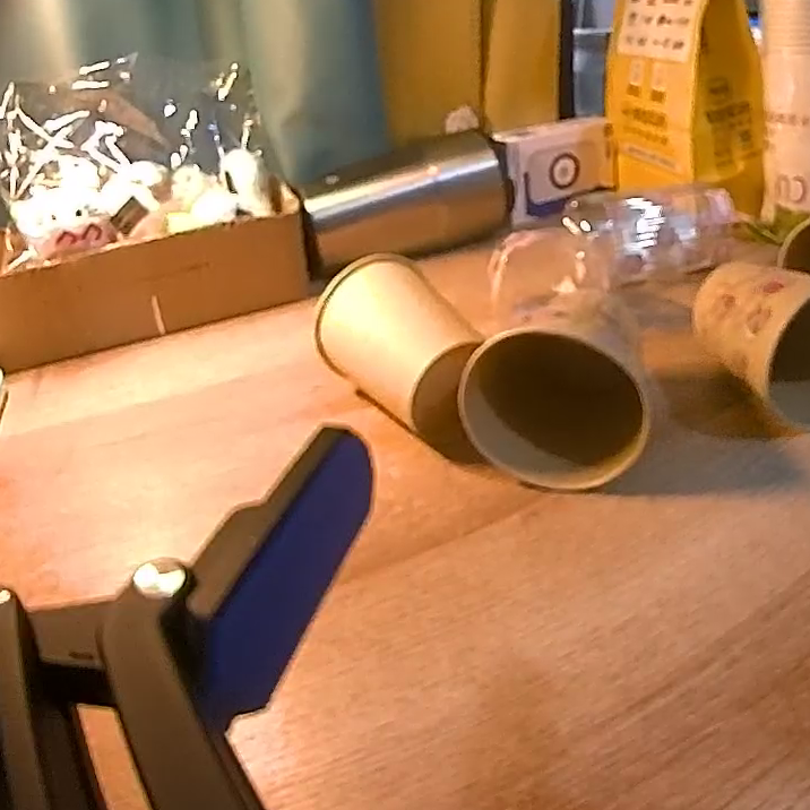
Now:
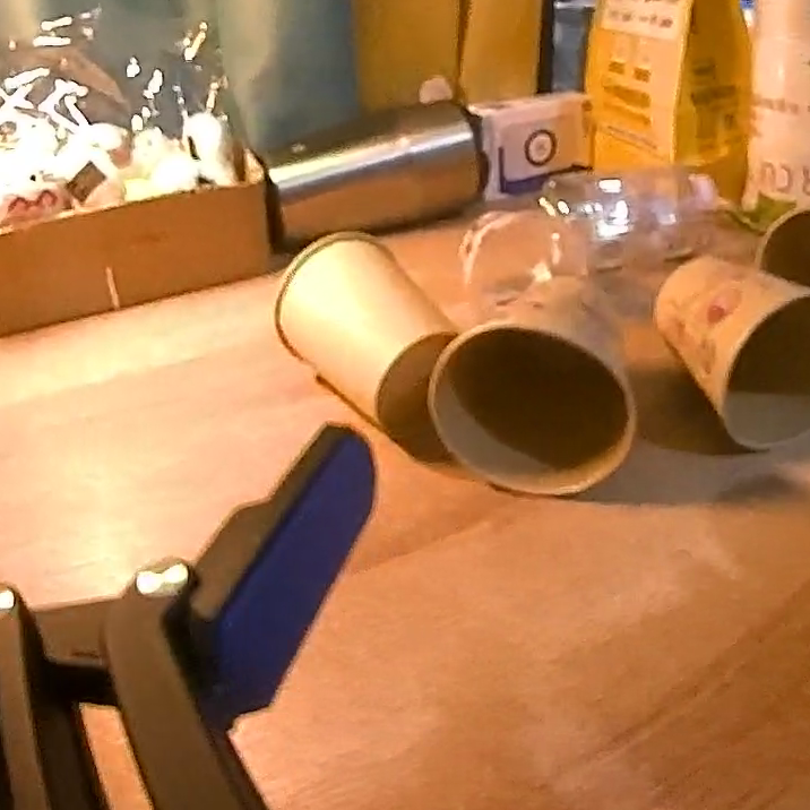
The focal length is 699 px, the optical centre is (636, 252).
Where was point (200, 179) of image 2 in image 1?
[238, 211]
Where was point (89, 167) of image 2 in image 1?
[132, 203]
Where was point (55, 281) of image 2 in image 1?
[103, 311]
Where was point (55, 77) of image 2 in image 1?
[96, 119]
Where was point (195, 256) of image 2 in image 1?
[236, 285]
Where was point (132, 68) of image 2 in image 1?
[169, 108]
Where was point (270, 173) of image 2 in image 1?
[306, 204]
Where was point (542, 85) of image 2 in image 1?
[564, 111]
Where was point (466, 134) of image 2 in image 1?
[492, 161]
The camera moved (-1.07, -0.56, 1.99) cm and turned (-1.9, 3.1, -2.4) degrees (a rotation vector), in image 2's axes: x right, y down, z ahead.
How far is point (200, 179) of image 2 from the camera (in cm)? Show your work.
Match in image 1: (238, 211)
Lens distortion: too large to triangulate
Estimated depth: about 39.3 cm
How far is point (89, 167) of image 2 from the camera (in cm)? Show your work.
Match in image 1: (132, 203)
Lens distortion: too large to triangulate
Estimated depth: about 31.8 cm
